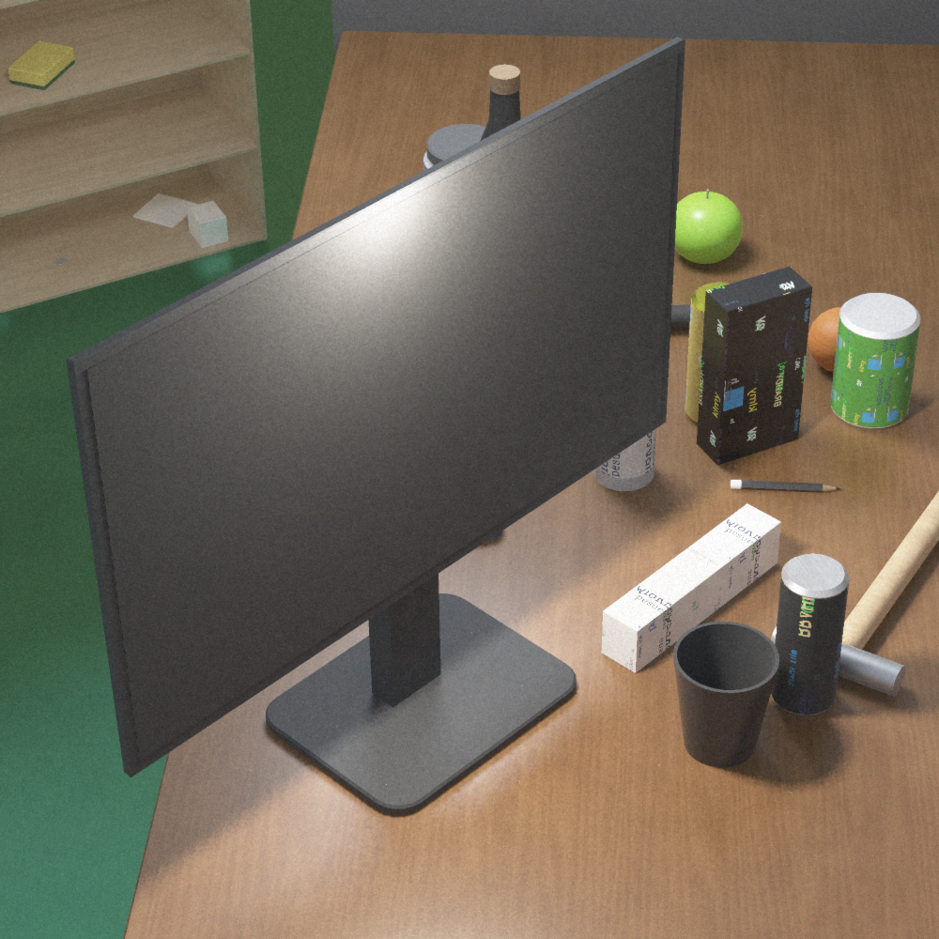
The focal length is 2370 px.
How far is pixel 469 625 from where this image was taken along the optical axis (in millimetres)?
2006

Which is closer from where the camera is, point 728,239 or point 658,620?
point 658,620

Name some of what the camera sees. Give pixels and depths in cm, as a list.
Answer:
- can (874, 361): 218.3 cm
- box (753, 364): 213.9 cm

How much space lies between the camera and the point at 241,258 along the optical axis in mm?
4051

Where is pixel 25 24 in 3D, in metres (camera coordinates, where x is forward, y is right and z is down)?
(3.941, -0.737, -0.739)

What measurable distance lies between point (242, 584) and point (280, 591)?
0.143 ft

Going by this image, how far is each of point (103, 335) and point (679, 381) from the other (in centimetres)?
177.1

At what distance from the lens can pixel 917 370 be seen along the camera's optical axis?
2.309 m

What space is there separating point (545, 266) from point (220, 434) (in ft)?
1.063

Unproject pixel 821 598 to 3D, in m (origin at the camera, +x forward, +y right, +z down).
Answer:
(1.848, 0.274, 0.101)

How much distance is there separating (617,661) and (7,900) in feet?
3.989

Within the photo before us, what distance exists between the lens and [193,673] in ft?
5.577

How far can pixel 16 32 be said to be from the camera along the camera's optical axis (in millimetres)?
3936

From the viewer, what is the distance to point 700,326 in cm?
217.3

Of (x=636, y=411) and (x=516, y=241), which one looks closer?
(x=516, y=241)

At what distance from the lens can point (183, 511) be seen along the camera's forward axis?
161.4 centimetres

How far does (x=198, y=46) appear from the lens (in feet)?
12.763

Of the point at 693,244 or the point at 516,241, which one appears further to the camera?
the point at 693,244
